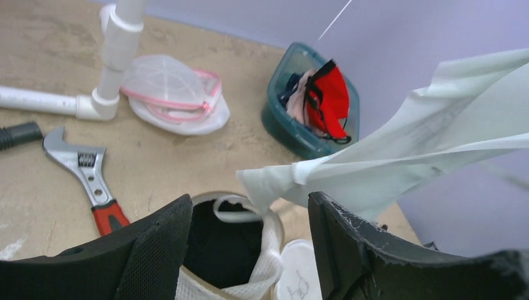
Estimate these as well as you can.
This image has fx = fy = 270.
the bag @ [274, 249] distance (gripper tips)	9.1 inches
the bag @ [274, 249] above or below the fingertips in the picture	below
